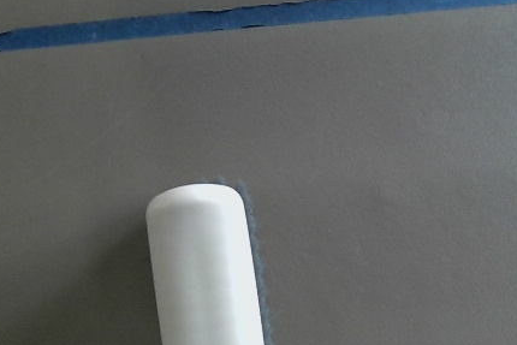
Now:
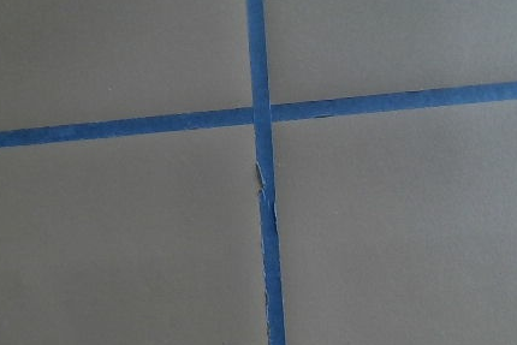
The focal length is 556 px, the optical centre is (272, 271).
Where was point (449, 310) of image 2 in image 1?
out of view
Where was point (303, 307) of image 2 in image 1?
out of view
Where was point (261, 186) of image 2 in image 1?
out of view
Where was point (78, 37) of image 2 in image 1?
out of view
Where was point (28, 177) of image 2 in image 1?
[392, 60]
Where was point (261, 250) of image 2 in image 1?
out of view
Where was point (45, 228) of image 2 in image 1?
[413, 128]
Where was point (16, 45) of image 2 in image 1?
out of view
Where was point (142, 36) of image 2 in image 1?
out of view
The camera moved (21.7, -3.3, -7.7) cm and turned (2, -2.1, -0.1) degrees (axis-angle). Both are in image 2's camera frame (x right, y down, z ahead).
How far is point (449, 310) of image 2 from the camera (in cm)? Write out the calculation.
Match in image 1: out of view, so can't triangulate
Depth ~ 32.4 cm
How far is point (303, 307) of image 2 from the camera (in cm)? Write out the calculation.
Match in image 1: out of view, so can't triangulate
Depth ~ 33.1 cm
